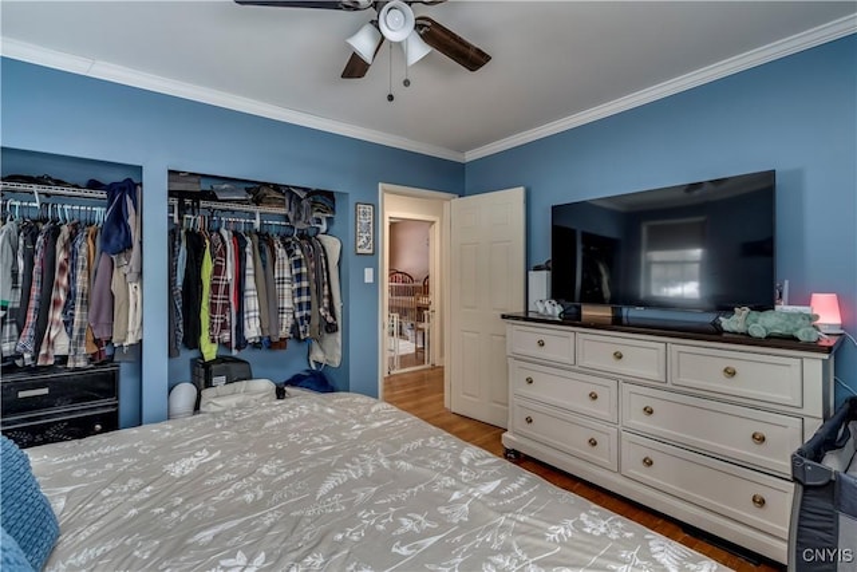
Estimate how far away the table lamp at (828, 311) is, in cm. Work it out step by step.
Endpoints: (826, 293), (826, 333)
Real span ~ 19.1 cm
Apparent span = 333 - 293 = 40 px
Focal length ~ 410 px
Depth = focal length * real span / apparent span = 410 * 19.1 / 40 = 195.8 cm
